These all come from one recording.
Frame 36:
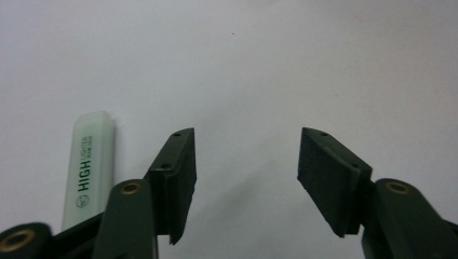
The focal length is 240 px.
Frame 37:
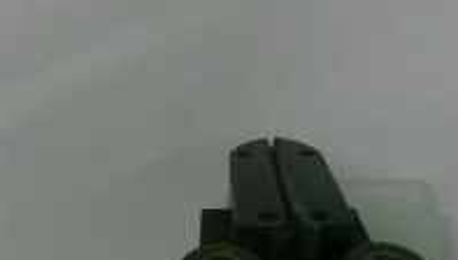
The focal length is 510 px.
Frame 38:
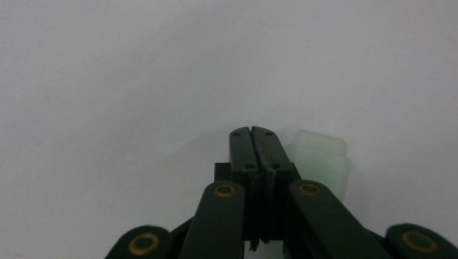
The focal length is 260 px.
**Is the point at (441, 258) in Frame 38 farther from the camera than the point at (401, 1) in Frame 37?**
No.

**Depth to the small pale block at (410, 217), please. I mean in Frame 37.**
~11.1 cm.

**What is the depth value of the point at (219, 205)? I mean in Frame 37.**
~11.4 cm.

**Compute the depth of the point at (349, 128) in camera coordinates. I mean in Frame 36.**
~16.7 cm.

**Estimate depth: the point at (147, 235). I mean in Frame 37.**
~12.2 cm.

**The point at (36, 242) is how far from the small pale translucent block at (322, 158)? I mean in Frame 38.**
~13.7 cm.

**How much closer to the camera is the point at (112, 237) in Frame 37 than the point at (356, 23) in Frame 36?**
10.3 cm.

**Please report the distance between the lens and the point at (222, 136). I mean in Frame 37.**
~12.6 cm.

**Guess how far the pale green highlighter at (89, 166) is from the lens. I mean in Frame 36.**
~15.0 cm.

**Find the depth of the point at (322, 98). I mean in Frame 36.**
~18.2 cm.

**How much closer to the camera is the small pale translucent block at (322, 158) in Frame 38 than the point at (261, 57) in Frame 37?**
2.7 cm.

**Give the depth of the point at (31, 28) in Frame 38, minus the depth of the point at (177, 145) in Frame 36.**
6.7 cm.

